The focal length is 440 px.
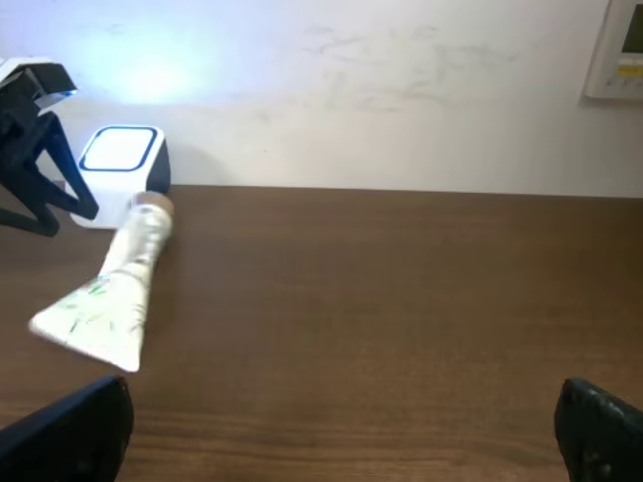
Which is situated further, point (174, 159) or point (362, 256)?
point (174, 159)

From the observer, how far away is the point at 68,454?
0.252 ft

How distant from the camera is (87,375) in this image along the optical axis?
323 mm

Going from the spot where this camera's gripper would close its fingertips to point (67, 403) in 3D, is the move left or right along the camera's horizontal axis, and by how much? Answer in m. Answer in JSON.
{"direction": "left", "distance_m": 0.049}

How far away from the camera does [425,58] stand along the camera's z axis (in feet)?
1.771

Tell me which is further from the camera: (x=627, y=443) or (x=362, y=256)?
(x=362, y=256)

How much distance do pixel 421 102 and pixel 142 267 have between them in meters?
0.396

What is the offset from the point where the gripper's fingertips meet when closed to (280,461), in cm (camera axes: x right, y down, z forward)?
(-2.9, 9.9, 16.9)

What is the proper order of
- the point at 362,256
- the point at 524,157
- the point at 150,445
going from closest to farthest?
the point at 150,445, the point at 362,256, the point at 524,157

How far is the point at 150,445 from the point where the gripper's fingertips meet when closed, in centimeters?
22.9

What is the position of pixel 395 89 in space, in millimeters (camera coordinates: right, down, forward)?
(97, -198, 561)

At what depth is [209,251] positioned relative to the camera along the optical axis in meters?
0.478

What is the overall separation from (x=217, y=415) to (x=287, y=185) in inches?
15.56

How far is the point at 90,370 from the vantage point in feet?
1.076

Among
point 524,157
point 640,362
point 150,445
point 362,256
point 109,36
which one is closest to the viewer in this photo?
point 150,445

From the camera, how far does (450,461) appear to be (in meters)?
0.263

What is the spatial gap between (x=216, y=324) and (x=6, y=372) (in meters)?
0.151

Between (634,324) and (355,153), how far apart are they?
0.383 metres

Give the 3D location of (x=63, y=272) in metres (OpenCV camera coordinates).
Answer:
(-0.254, 0.031, 0.438)

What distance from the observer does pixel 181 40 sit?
0.544 m

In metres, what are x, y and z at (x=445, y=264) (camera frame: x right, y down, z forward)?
(0.132, 0.025, 0.457)

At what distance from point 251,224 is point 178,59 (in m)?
0.231

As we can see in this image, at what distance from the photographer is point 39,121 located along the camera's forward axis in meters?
0.330

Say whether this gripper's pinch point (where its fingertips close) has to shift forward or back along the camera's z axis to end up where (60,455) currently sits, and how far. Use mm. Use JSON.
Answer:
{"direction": "back", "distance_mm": 20}

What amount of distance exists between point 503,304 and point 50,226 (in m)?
0.397

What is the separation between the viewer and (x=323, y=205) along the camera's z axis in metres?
0.581

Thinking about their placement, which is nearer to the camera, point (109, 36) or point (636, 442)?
point (636, 442)
